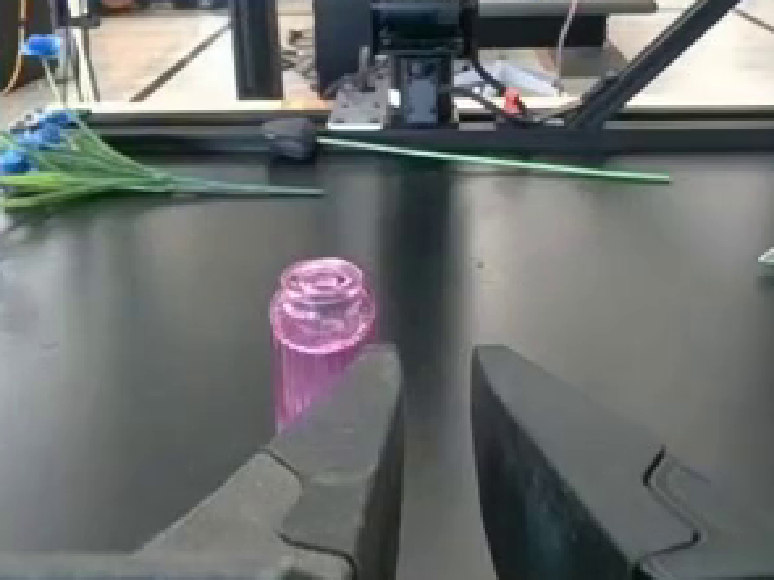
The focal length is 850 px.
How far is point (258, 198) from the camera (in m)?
0.645
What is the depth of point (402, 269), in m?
0.532
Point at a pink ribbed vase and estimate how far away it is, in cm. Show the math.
Location: (321, 310)
Endpoints: (275, 343), (372, 339)
Apparent size = sqrt((372 - 275)^2 + (343 - 339)^2) = 97 px
Actual size: about 4.4 cm
Depth = focal length * actual size / apparent size = 850 * 4.4 / 97 = 38.6 cm
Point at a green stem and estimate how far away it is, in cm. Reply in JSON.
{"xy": [334, 143], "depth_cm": 74.5}
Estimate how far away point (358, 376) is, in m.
0.094
